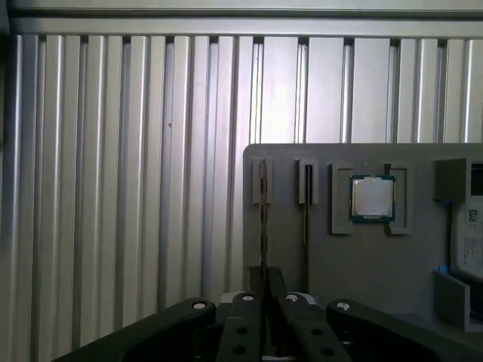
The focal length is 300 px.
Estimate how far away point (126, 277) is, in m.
0.267
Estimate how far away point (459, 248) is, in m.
0.230
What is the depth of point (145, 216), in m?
0.265
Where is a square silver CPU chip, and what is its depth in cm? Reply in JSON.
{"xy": [371, 191], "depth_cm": 23.7}
